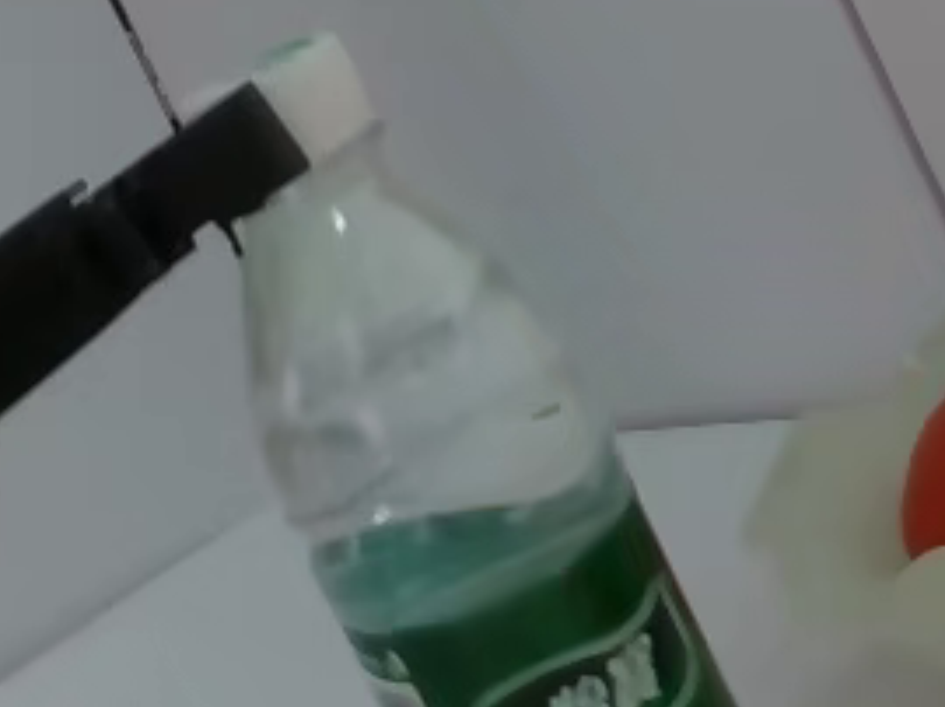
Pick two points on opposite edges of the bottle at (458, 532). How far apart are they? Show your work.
Real size: about 5.9 cm
Opposite edges: (326, 595), (617, 458)
Size in the image = sqrt((617 - 326)^2 + (595 - 458)^2) = 322 px
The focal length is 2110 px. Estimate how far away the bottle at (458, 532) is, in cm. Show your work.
Depth = focal length * real size / size in the image = 2110 * 5.9 / 322 = 38.7 cm
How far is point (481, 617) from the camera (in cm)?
36.8
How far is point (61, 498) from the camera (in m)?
0.95
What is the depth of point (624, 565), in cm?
37.3
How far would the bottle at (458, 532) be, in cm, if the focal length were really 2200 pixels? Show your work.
Depth = focal length * real size / size in the image = 2200 * 5.9 / 322 = 40.3 cm
